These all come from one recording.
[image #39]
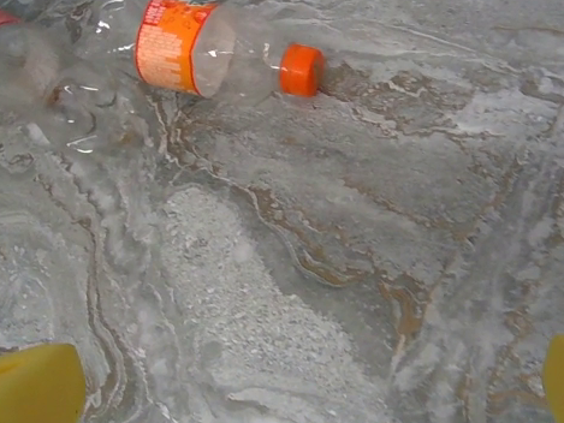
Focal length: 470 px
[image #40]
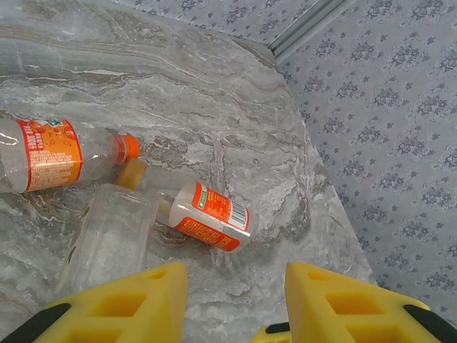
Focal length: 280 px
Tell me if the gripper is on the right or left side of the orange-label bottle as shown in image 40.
right
